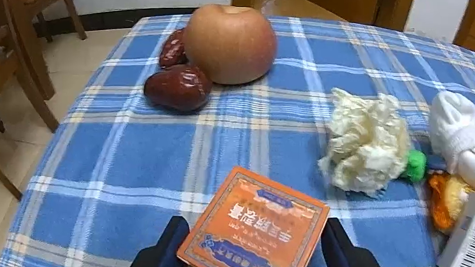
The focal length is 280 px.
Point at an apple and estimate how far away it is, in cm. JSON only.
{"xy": [231, 43], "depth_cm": 19.3}
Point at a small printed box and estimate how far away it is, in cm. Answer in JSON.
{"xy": [251, 244], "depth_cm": 9.8}
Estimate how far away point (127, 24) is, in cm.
148.6
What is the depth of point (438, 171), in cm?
16.4
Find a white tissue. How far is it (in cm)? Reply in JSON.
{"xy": [368, 146], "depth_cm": 13.3}
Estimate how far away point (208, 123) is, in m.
0.20
